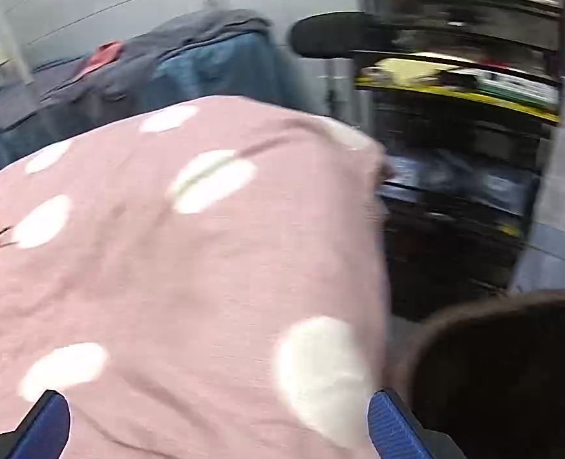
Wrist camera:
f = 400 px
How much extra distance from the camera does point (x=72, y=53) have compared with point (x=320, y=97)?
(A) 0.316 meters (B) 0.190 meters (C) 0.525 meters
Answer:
C
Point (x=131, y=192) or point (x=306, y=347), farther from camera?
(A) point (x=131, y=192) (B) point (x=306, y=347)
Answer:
A
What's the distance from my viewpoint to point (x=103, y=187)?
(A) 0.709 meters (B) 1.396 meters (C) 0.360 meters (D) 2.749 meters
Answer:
C
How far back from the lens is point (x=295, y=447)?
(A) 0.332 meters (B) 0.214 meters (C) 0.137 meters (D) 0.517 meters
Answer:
C
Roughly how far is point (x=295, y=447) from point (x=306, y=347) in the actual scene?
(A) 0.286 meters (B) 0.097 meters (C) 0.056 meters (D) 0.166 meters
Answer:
C
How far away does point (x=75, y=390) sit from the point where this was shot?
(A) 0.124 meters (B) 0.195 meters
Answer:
B
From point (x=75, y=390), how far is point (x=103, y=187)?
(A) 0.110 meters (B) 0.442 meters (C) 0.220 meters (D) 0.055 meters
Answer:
C
